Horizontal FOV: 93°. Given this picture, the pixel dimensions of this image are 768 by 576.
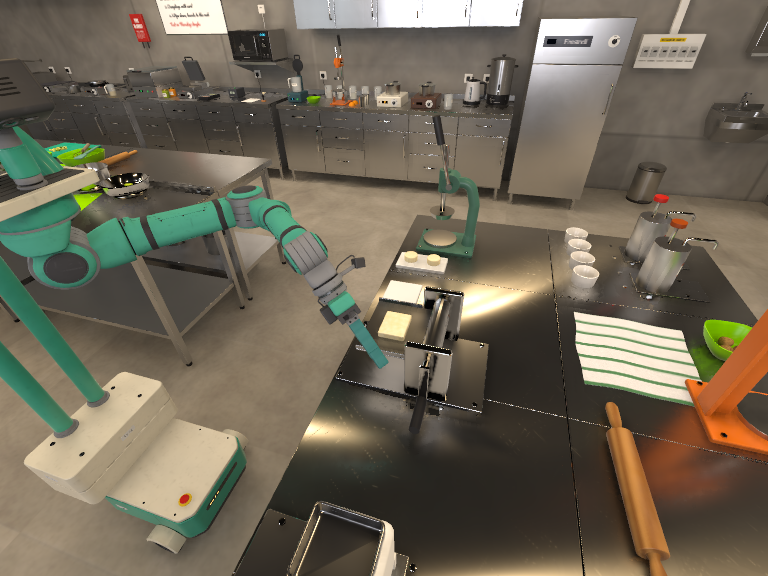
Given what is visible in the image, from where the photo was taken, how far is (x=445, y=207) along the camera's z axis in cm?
150.4

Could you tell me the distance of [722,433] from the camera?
32.74 inches

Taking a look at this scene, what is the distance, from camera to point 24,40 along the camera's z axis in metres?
5.269

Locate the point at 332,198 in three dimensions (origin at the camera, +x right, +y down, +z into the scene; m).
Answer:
(-0.581, -1.010, 4.142)

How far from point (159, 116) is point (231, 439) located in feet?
15.185

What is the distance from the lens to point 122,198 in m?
2.050

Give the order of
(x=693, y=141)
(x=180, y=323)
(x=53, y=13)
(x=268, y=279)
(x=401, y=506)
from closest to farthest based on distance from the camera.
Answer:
(x=401, y=506)
(x=180, y=323)
(x=268, y=279)
(x=693, y=141)
(x=53, y=13)

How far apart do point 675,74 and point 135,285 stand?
16.180ft

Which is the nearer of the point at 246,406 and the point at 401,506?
the point at 401,506

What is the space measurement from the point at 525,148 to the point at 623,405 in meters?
3.157

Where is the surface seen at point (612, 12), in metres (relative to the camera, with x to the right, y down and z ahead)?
(2.068, -2.494, 3.321)

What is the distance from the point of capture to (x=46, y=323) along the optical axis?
126.4 cm

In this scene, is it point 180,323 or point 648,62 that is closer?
point 180,323

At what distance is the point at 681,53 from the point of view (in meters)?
3.281

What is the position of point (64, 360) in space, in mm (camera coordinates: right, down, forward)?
(-1171, 266, 1345)

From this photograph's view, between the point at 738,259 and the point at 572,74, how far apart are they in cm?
203.9

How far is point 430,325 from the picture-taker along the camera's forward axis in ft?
3.039

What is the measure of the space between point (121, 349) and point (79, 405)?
41.4 cm

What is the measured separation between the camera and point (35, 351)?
2.330 m

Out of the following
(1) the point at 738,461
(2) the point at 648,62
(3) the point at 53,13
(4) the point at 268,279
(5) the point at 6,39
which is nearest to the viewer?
(1) the point at 738,461

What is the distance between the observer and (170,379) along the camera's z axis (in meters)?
2.128

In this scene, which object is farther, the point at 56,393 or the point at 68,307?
the point at 68,307

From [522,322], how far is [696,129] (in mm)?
3996
